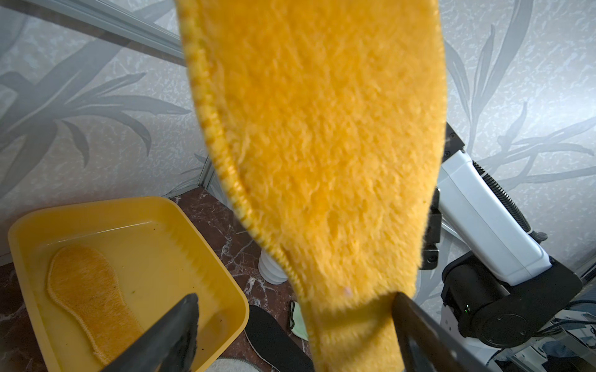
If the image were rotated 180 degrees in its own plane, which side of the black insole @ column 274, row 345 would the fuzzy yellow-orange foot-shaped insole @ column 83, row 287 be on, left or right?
right
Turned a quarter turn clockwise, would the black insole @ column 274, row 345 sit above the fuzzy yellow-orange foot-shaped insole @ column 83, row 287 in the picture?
no
